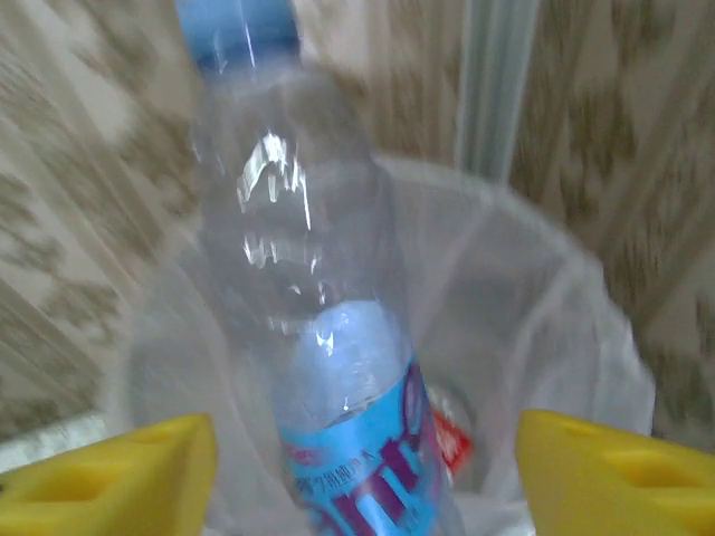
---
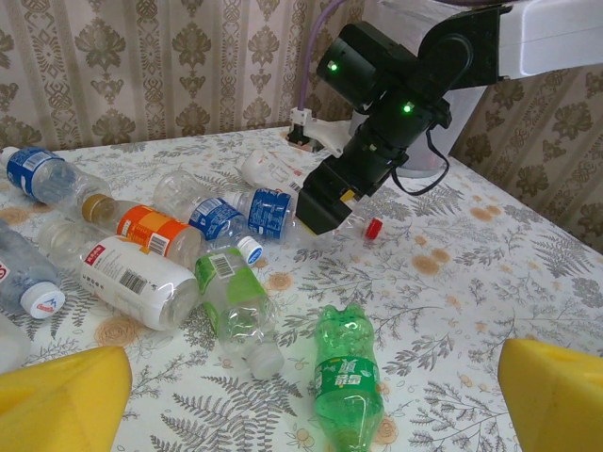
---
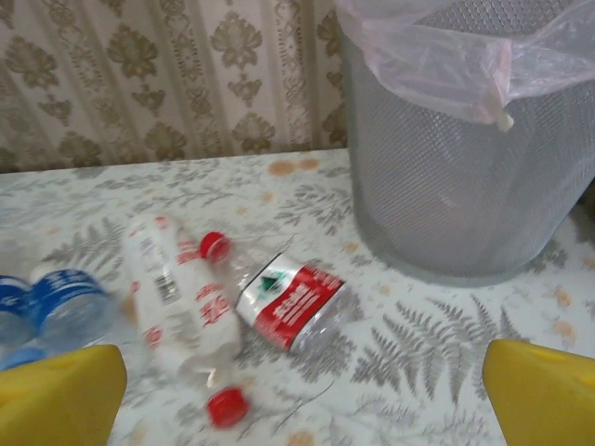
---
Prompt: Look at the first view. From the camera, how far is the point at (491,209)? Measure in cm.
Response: Roughly 30.2 cm.

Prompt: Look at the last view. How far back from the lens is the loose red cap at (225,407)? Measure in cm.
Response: Roughly 27.0 cm.

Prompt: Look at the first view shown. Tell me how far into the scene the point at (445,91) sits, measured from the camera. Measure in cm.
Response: Roughly 39.9 cm.

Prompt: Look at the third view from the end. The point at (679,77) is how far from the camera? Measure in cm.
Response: Roughly 24.1 cm.

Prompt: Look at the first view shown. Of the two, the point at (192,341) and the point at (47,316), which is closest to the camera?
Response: The point at (192,341).

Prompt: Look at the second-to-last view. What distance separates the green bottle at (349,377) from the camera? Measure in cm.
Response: Roughly 31.4 cm.

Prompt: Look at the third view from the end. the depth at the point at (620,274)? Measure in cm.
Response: Roughly 33.5 cm.

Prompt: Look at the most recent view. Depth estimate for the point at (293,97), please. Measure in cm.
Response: Roughly 53.3 cm.

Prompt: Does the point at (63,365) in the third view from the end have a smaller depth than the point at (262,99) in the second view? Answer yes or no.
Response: Yes.

